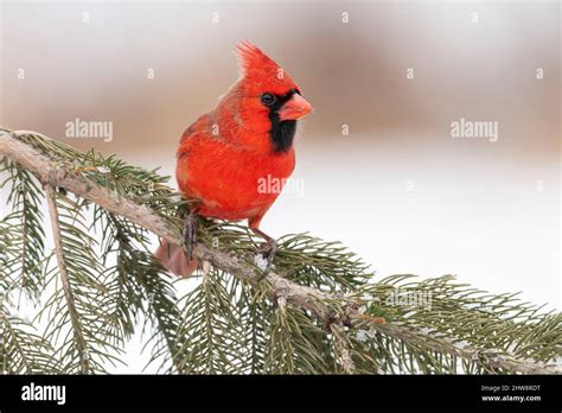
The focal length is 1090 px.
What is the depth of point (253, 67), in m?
0.697
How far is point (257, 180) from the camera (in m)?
0.690
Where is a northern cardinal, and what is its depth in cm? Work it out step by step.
Position in the image: (238, 153)
Edges: (186, 274), (276, 65)
Apparent size = sqrt((276 - 186)^2 + (274 - 65)^2) = 228 px
Real size: about 14.5 cm
Depth = focal length * real size / apparent size = 1090 * 14.5 / 228 = 69.3 cm
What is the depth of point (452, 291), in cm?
57.5
